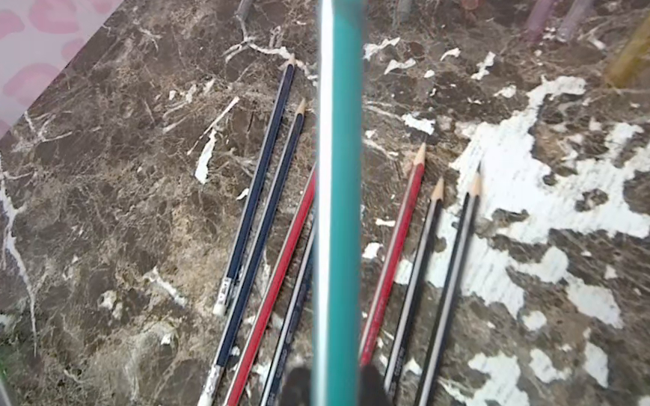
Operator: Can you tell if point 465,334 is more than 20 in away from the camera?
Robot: no
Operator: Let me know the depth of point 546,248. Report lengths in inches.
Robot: 9.3 in
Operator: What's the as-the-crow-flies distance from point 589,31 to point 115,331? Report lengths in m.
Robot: 0.332 m
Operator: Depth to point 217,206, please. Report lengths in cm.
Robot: 34.2 cm
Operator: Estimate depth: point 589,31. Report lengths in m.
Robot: 0.270 m
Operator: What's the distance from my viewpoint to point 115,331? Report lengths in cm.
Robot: 33.7 cm
